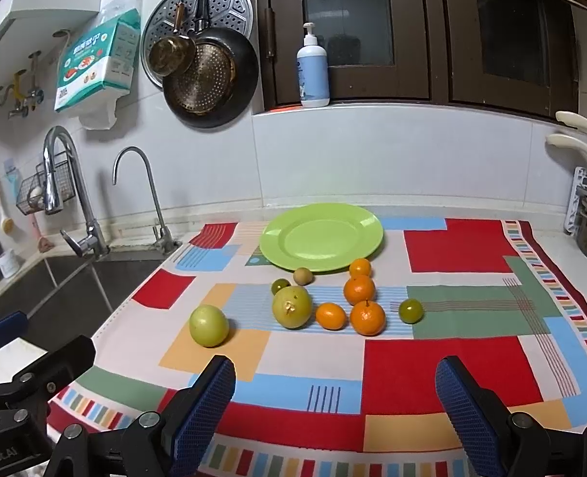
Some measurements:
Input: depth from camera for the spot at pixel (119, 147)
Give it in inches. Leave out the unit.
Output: 27.3
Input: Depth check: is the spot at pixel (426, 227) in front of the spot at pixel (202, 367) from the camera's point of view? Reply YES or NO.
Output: NO
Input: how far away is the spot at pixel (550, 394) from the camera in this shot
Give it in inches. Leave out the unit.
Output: 7.2
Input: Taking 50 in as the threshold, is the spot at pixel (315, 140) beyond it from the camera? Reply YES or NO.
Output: NO
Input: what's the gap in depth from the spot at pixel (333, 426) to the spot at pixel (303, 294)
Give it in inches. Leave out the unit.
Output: 4.8
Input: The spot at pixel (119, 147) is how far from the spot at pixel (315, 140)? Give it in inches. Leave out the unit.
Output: 21.1
